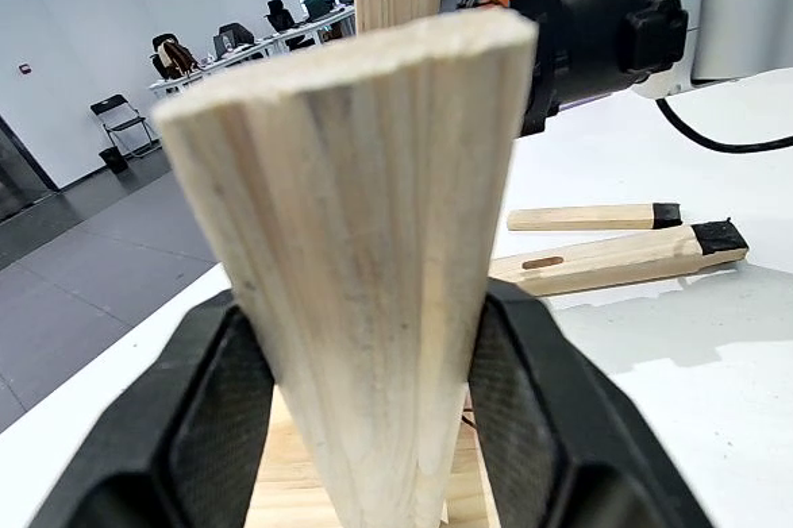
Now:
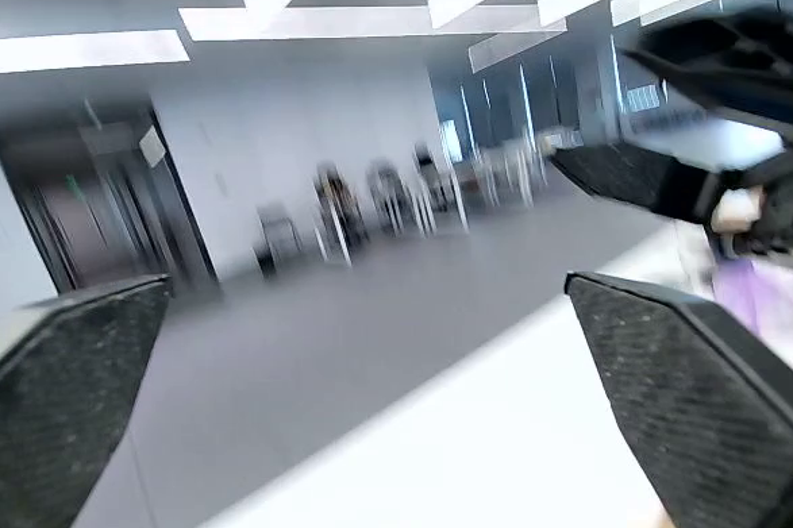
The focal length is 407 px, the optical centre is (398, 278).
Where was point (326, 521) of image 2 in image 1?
hidden
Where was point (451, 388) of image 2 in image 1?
hidden
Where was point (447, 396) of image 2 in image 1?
hidden
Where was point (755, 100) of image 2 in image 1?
moved
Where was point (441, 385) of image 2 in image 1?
hidden
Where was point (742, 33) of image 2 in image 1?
moved
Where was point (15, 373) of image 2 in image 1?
on the gripper
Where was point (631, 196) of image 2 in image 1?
moved
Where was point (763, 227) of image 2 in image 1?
moved
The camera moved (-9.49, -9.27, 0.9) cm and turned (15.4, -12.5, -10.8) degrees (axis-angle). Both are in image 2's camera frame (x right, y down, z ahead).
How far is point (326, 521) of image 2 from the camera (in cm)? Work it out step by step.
Same point in image 1: hidden, so can't triangulate
Depth ≈ 40.1 cm
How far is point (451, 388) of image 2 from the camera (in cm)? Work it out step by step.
Same point in image 1: hidden, so can't triangulate
Depth ≈ 56.7 cm
